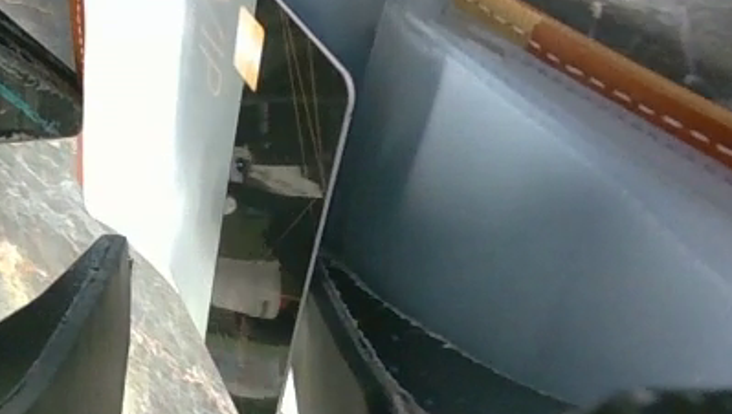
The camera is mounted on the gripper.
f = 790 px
Which sits further from the lens, pixel 411,378 or pixel 362,17? Reply in plain English.
Pixel 362,17 sits farther back.

Which sits further from the lens, pixel 85,407 or pixel 281,167? Reply in plain English.
Pixel 281,167 sits farther back.

Which sits further from the lens, pixel 307,314 or pixel 94,348? Reply in plain English.
Pixel 307,314 sits farther back.

Measure how far pixel 85,407 and pixel 307,314 are from each other. Reply in plain English.
Best guess: 3.9 cm.

How far into the scene is pixel 551,358, counting from the camera? Reply in plain English.
Looks like 11.8 cm.

